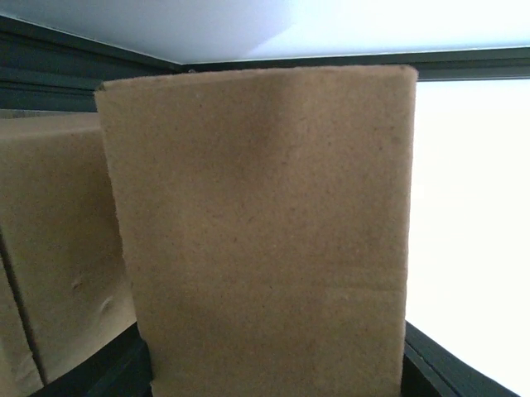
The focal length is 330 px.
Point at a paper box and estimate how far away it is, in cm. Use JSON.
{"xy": [262, 181], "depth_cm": 5.7}
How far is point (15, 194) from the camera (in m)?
0.071
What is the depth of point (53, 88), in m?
0.278
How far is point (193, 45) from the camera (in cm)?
35.4
